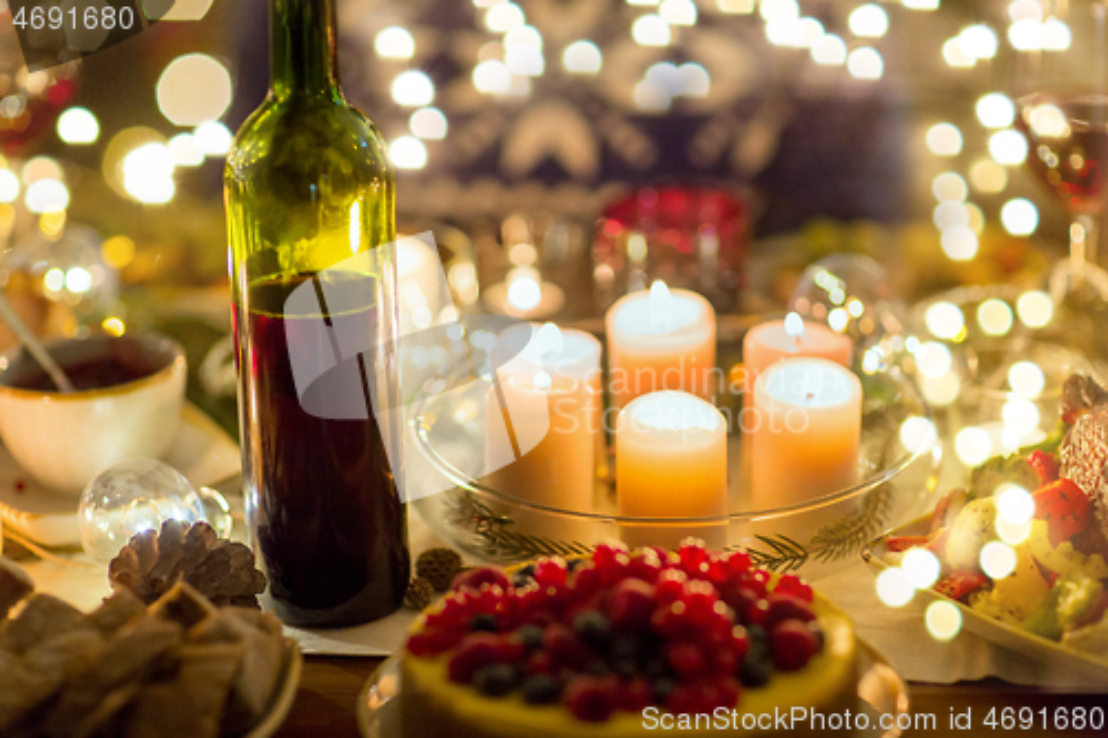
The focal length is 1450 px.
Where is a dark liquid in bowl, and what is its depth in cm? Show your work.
Location: (91, 373)
Edges: (12, 384), (160, 366)
Span in pixels = √((160 - 12)² + (384 - 366)²) = 149 px
True span ≈ 9.0 cm
Distance = focal length × true span / span in pixels = 1450 × 9.0 / 149 = 87.6 cm
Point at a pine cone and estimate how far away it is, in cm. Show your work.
Location: (187, 566)
Edges: (114, 559), (264, 575)
Span in pixels = √((264 - 114)² + (575 - 559)²) = 151 px
True span ≈ 7.6 cm
Distance = focal length × true span / span in pixels = 1450 × 7.6 / 151 = 73.0 cm
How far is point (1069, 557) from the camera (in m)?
0.722
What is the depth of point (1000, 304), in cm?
116.1
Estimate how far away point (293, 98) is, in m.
0.717
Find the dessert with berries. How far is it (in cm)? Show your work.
Location: (623, 650)
Edges: (402, 663), (854, 637)
Span in pixels = √((854 - 402)² + (663 - 637)²) = 453 px
True span ≈ 19.3 cm
Distance = focal length × true span / span in pixels = 1450 × 19.3 / 453 = 61.8 cm
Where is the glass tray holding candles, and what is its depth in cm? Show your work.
Location: (745, 528)
Edges: (417, 501), (936, 479)
Span in pixels = √((936 - 417)² + (501 - 479)²) = 519 px
True span ≈ 28.0 cm
Distance = focal length × true span / span in pixels = 1450 × 28.0 / 519 = 78.2 cm
